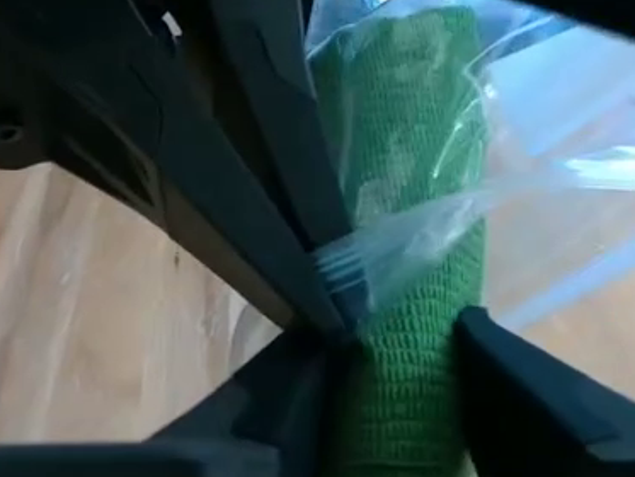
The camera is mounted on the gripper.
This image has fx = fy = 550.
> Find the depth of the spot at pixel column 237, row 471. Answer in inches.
It's about 1.8 inches away.
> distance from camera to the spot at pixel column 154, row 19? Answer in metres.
Somewhere near 0.092 metres.
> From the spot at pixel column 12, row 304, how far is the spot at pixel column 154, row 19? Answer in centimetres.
approx 28.4 centimetres
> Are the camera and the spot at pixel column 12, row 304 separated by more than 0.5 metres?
No
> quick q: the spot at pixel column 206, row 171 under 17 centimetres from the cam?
Yes
